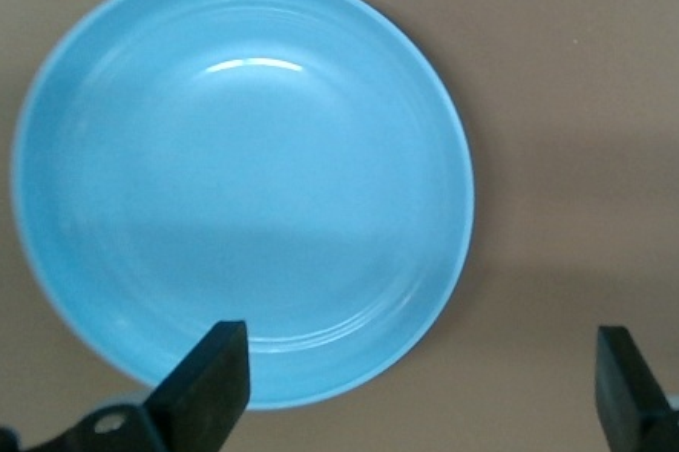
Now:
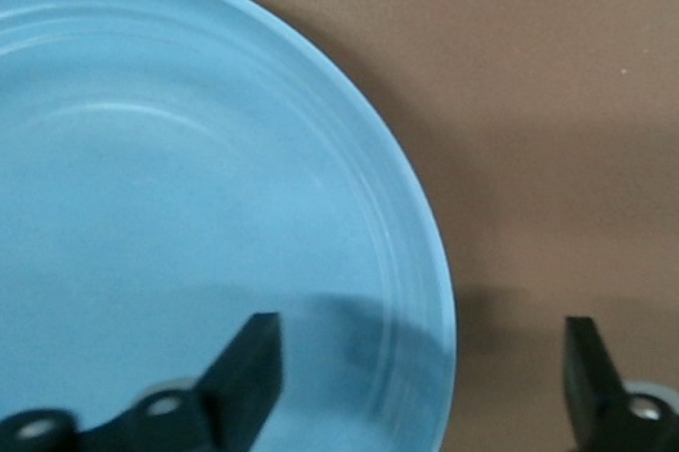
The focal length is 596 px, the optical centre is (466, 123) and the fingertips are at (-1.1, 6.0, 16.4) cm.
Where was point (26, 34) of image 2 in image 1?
[210, 17]
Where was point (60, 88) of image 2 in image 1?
[227, 52]
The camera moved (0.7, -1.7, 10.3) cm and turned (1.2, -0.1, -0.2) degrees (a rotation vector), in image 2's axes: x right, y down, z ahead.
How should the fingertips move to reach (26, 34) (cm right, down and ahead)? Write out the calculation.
In image 1: (210, 17)
Lens distortion: small
Corrected for the turn = (210, 17) rotated by (-1.2, 0.1, 0.2) degrees = (212, 29)
Disparity in x = 212 - 26 = 186 px
Pixels from centre = 212 - 466 = -254 px
Depth = (focal length × move right - pixels from centre × move ahead) / disparity = (596 × 0.7 - (-254) × 10.3) / 186 = (417.2 - (-2616.2)) / 186 = 3033.4 / 186 = 16.3 cm
Right of the camera ≈ -12.2 cm
Down from the camera ≈ -2.5 cm
Offset = (right, down, depth) - fingertips = (-12.2, -2.5, 16.3) - (-1.1, 6.0, 16.4) = (-11.1, -8.5, -0.1) cm
Between the fingers? no
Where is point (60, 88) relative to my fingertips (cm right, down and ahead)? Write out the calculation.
In image 1: (227, 52)
Lens distortion: small
Corrected for the turn = (227, 52) rotated by (-1.2, 0.1, 0.2) degrees = (229, 64)
Disparity in x = 229 - 60 = 169 px
Pixels from centre = 229 - 466 = -237 px
Depth = (focal length × move right - pixels from centre × move ahead) / disparity = (596 × 0.7 - (-237) × 10.3) / 169 = (417.2 - (-2441.1)) / 169 = 2858.3 / 169 = 16.9 cm
Right of the camera ≈ -11.7 cm
Down from the camera ≈ -1.0 cm
Offset = (right, down, depth) - fingertips = (-11.7, -1.0, 16.9) - (-1.1, 6.0, 16.4) = (-10.6, -7.0, 0.5) cm
Between the fingers? no
